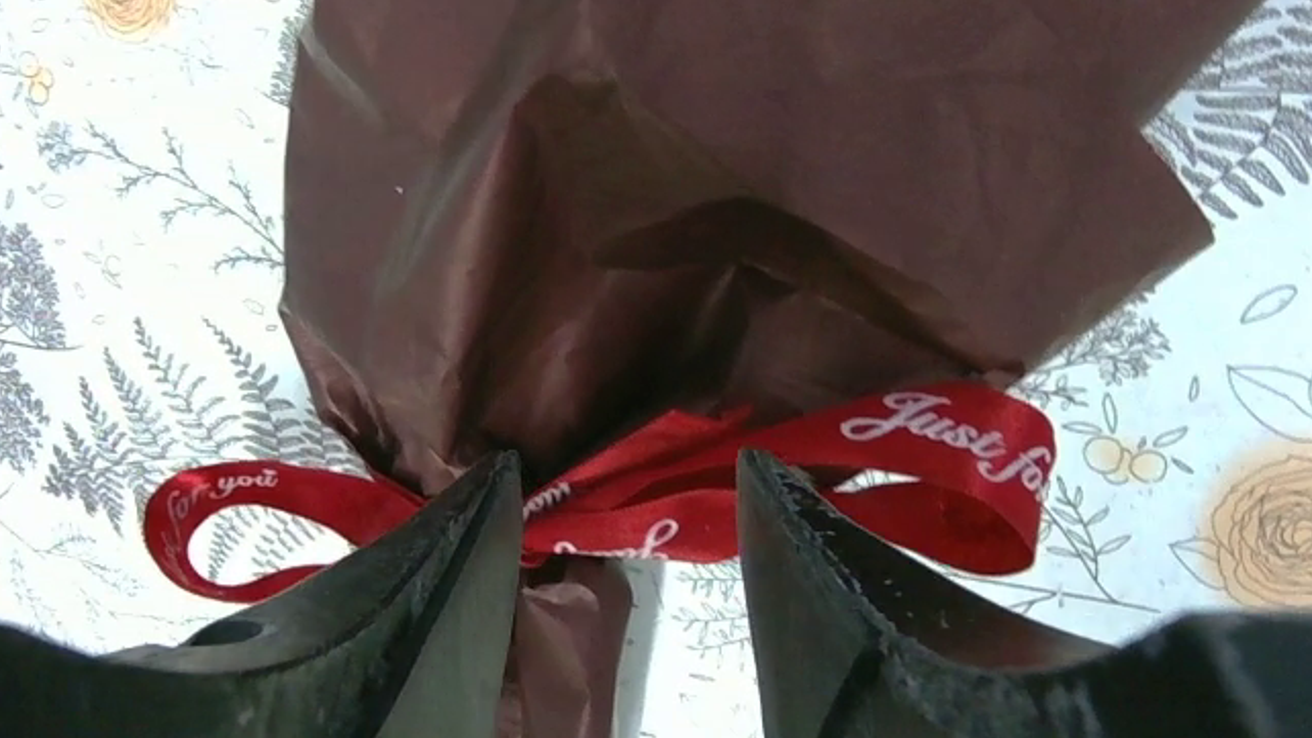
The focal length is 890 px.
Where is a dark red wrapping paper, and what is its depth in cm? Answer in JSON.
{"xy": [722, 158], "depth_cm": 14.3}
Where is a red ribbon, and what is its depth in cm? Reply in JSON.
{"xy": [644, 503], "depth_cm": 18.8}
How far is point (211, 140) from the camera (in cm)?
27.9
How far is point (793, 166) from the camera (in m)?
0.144
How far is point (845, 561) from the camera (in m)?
0.093
